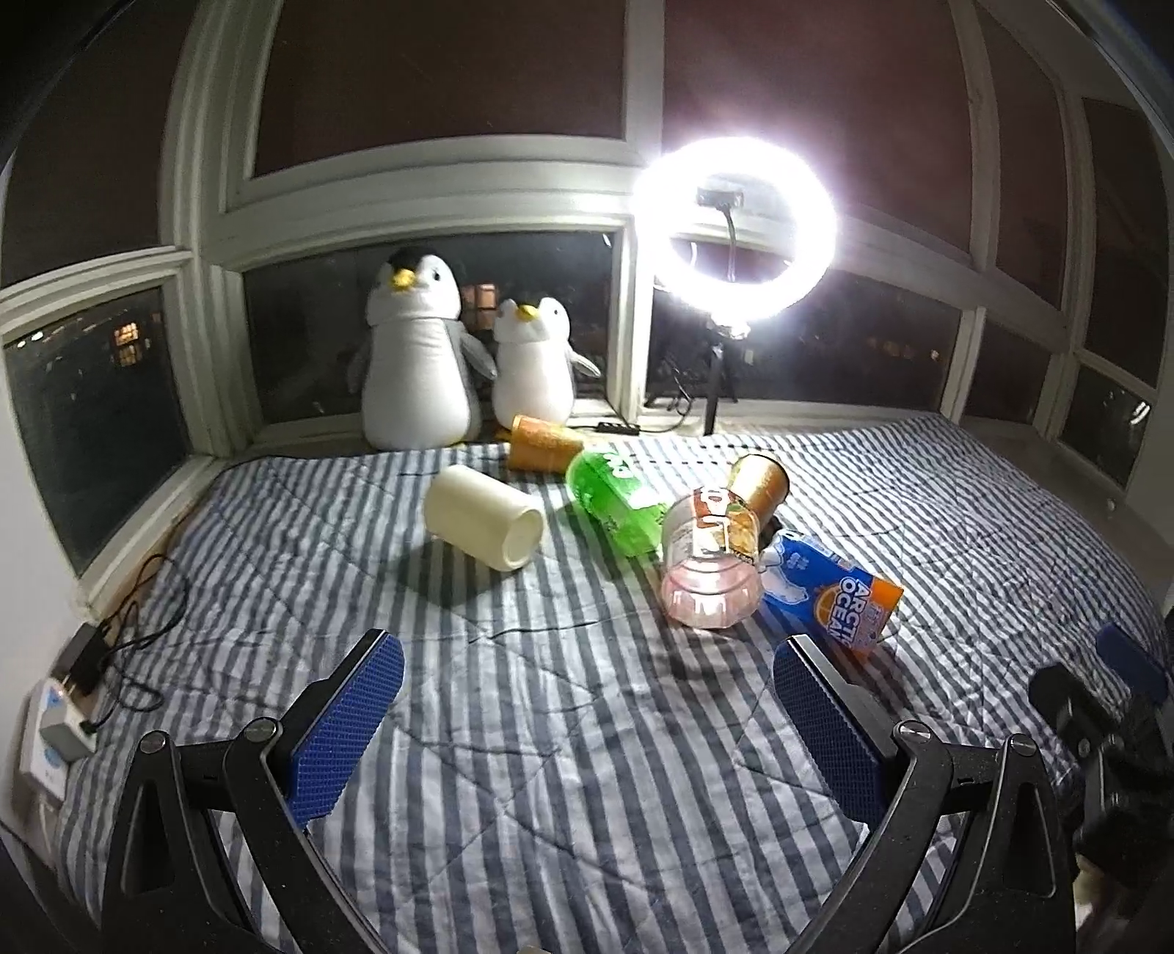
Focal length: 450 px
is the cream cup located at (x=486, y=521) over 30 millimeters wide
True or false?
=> True
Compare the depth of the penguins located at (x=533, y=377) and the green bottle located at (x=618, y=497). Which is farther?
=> The penguins
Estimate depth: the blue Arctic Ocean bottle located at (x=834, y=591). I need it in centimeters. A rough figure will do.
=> Roughly 32 centimeters
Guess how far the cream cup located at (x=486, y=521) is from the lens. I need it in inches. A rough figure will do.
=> Roughly 15 inches
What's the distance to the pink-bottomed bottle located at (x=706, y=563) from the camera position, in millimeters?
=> Roughly 322 millimeters
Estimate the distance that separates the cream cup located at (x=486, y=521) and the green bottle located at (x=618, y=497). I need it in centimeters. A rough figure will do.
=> Roughly 13 centimeters
